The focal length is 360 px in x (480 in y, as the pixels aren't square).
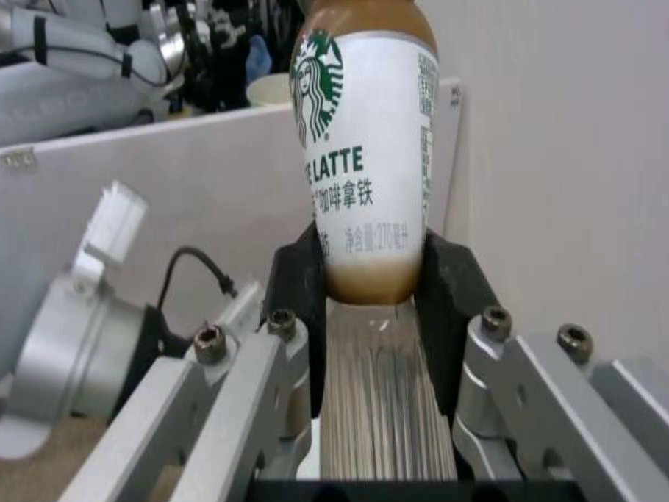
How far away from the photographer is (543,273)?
73.6cm

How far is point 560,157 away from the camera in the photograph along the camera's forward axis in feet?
2.12

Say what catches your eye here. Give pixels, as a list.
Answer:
- bottle (367, 151)

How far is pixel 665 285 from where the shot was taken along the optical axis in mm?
538

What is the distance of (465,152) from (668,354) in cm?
47.9

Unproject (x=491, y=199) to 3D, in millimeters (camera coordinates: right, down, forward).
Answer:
(362, -89, 827)

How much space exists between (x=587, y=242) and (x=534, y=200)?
0.12 m

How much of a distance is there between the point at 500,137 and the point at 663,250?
0.33m

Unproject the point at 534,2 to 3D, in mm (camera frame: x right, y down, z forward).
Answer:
(355, -331, 631)

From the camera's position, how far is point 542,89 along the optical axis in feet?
2.13

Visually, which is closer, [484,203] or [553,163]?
[553,163]

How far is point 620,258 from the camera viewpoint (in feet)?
1.93

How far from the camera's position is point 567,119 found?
2.036ft

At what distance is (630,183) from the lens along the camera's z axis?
55.0 centimetres

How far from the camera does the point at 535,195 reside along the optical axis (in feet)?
2.35

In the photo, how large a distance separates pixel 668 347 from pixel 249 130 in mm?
759

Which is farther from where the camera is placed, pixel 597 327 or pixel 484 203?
pixel 484 203
